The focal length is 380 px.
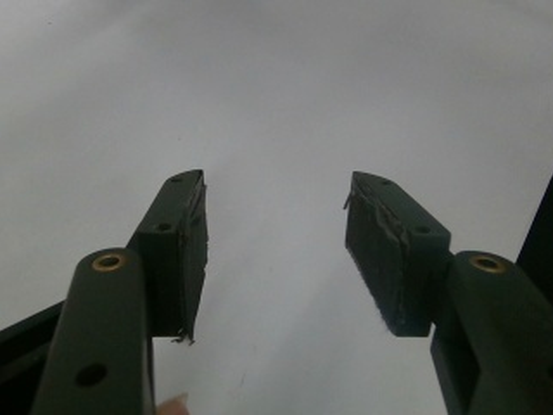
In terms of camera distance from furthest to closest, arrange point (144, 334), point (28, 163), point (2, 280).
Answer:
point (28, 163), point (2, 280), point (144, 334)

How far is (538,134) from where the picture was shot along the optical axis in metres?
0.265

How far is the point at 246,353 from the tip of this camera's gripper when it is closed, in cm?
8.1

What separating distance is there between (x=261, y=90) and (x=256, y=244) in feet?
0.302

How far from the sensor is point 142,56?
7.88 inches

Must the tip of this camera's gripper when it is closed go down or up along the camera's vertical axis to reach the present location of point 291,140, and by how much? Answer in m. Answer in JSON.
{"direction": "up", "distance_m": 0.032}

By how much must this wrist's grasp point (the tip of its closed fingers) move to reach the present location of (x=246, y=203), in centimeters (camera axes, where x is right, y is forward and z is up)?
(-1.3, 7.4, -0.2)

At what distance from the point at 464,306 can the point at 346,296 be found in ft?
0.367

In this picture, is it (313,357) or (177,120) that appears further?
(177,120)

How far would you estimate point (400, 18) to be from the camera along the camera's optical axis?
0.908 ft

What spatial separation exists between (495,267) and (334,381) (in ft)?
0.349

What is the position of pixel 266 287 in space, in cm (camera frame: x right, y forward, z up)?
(-0.5, 16.8, -3.6)

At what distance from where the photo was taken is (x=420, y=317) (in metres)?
0.082

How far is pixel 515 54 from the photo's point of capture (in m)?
0.298

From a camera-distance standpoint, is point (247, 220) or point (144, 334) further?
point (247, 220)

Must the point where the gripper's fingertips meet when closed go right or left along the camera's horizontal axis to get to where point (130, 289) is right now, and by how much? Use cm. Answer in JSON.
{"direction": "left", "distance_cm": 2.6}

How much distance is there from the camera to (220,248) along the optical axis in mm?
169

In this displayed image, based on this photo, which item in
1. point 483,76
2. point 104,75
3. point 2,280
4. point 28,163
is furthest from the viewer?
point 483,76

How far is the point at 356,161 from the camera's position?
0.695ft

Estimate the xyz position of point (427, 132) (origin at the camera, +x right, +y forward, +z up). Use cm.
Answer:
(9.3, 23.7, 4.6)

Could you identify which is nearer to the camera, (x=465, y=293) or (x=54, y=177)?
(x=465, y=293)

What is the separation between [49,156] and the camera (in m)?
0.164

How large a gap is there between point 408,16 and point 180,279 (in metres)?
0.279

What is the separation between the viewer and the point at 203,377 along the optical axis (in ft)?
0.478

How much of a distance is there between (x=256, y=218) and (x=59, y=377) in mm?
132

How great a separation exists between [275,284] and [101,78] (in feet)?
0.447

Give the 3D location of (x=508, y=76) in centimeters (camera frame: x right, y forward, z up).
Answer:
(17.0, 28.4, 9.6)
